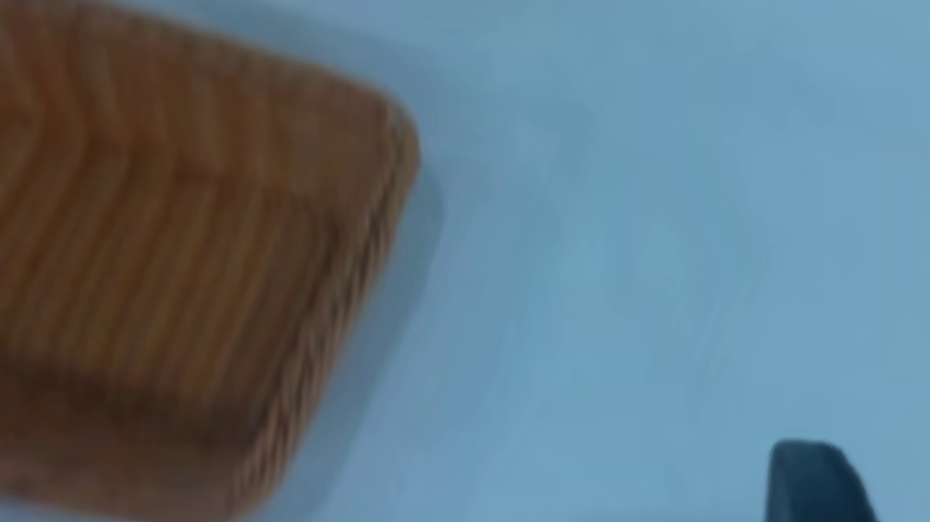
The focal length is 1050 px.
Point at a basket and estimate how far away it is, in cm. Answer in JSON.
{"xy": [204, 187], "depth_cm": 51.8}
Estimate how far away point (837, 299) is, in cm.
51.5
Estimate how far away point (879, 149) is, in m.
0.54
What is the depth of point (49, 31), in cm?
46.4
